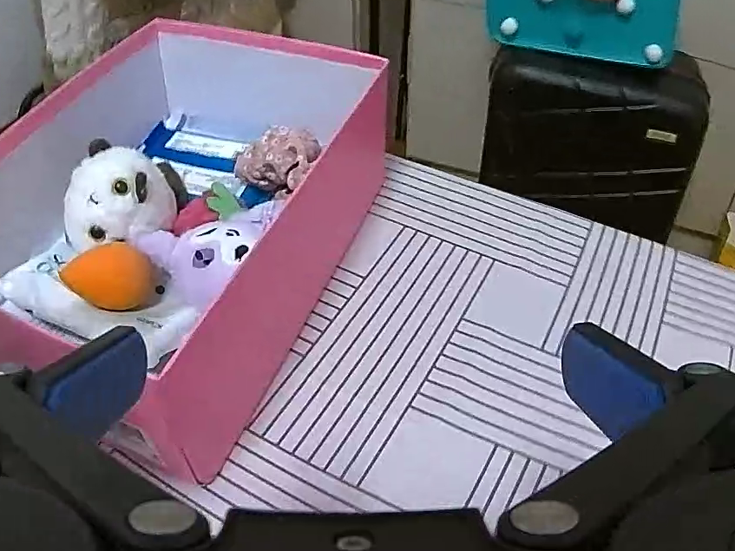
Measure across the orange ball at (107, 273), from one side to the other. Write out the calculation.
Actual size: about 3.9 cm
Edge pixels: (102, 244), (114, 311)
Size in pixels = sqrt((114 - 102)^2 + (311 - 244)^2) = 68 px
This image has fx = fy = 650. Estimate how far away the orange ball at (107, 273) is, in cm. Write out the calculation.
Depth = focal length * actual size / size in pixels = 650 * 3.9 / 68 = 37.3 cm
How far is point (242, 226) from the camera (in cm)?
38.6
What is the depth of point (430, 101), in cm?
131.0
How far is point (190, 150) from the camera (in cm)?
52.1
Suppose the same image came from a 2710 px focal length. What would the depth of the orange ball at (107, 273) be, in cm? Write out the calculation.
Depth = focal length * actual size / size in pixels = 2710 * 3.9 / 68 = 155.4 cm
